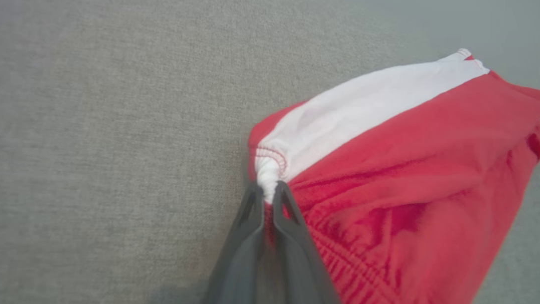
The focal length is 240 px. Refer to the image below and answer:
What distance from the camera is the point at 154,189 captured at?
0.109m

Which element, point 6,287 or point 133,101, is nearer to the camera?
point 6,287

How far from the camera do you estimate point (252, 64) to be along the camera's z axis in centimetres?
16.9

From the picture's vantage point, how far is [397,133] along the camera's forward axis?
17.3 cm

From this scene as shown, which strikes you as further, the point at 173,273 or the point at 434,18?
the point at 434,18

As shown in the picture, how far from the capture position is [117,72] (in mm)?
133

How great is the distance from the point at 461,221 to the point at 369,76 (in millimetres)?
118

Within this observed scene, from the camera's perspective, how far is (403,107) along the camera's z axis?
0.625 ft

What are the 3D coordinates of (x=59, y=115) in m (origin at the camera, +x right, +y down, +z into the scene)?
(-0.097, -0.017, 0.113)

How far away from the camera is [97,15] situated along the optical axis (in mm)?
152

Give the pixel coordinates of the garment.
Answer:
(402, 178)

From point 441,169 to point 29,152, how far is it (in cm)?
23.0

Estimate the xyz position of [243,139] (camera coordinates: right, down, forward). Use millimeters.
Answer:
(-15, -6, 136)

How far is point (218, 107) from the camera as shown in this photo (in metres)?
0.141

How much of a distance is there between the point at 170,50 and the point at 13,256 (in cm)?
12.6

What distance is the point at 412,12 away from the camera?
629 mm

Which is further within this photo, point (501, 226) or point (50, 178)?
point (501, 226)

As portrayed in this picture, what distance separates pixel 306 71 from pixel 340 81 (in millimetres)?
28
